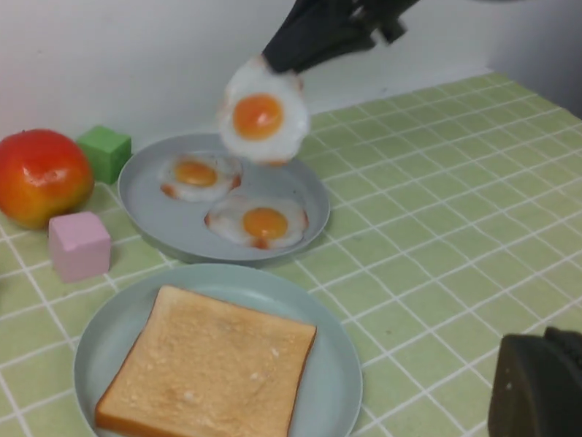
how far is it the spot at 118,187 to the spot at 438,332
A. 51.3 cm B. 16.1 cm C. 28.8 cm D. 91.4 cm
Answer: C
how far is it the spot at 34,432 to the spot at 112,17
A. 12.3 cm B. 20.4 cm C. 33.7 cm D. 7.5 cm
Answer: C
how far is it the spot at 36,188 to the spot at 30,419
A. 30.8 cm B. 17.2 cm
Answer: B
So how much further back is the spot at 112,17 than the spot at 34,432, then?
A. 2.0 cm B. 8.0 cm C. 4.0 cm D. 16.1 cm
Answer: D
Camera-to-spot at 539,61 range?
A. 200.0 cm B. 102.1 cm
Answer: B
Let me know the depth of the spot at 118,187.
A. 79.4 cm B. 55.6 cm C. 113.4 cm
Answer: B
